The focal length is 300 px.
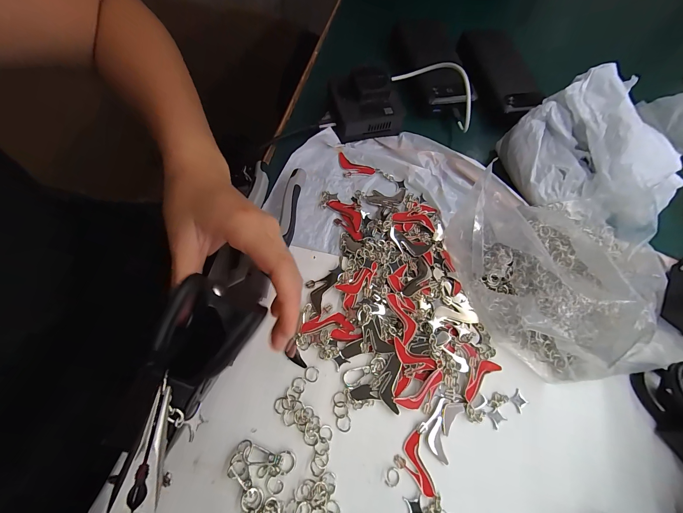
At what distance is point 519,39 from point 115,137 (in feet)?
2.944

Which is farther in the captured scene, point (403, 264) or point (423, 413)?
point (403, 264)

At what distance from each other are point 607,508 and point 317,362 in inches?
10.05

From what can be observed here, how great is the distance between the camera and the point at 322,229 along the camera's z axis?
0.308 meters

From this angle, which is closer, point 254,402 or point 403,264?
point 254,402

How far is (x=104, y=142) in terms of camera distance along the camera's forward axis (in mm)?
319

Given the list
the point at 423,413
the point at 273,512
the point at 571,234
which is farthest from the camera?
the point at 571,234

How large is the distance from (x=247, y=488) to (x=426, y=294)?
0.689 ft

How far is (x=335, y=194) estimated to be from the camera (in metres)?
0.324

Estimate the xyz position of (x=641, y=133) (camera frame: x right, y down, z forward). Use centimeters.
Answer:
(28.4, -11.6, 27.9)

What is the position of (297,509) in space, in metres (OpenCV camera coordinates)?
(-0.032, 0.184, 0.217)

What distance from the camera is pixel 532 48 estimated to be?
75.5 cm

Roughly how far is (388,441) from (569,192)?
0.998ft

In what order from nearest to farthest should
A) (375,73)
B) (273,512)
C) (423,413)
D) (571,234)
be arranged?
(273,512)
(423,413)
(571,234)
(375,73)

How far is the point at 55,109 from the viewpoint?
0.290 m

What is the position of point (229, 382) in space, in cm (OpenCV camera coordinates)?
(-9.1, 10.3, 24.3)

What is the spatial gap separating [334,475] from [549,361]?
0.697 ft

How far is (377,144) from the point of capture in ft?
1.162

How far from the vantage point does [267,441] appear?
0.232 metres

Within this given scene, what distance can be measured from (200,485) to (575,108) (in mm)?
469

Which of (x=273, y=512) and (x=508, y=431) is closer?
(x=273, y=512)

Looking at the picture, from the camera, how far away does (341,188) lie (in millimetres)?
327

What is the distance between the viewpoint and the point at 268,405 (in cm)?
24.1
